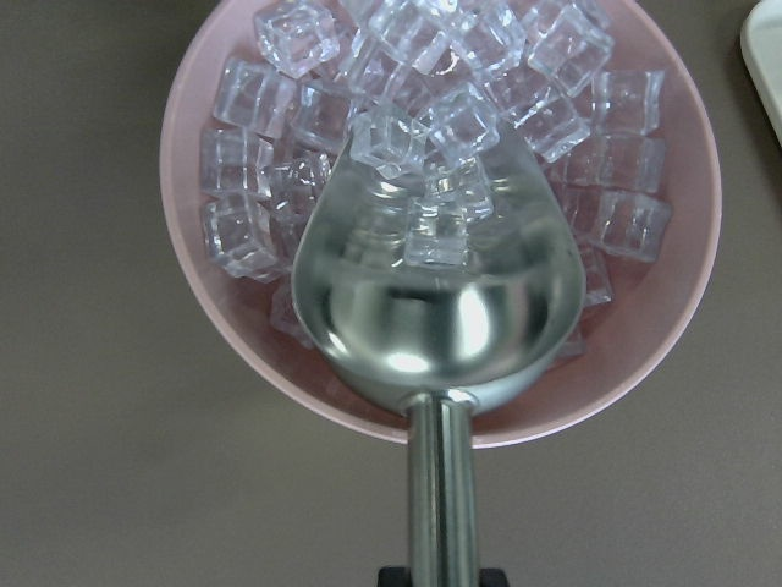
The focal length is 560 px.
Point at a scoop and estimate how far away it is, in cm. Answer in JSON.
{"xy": [438, 345], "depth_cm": 14.9}
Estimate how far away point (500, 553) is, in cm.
26.5
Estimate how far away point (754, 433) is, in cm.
29.0
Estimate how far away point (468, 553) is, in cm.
13.1
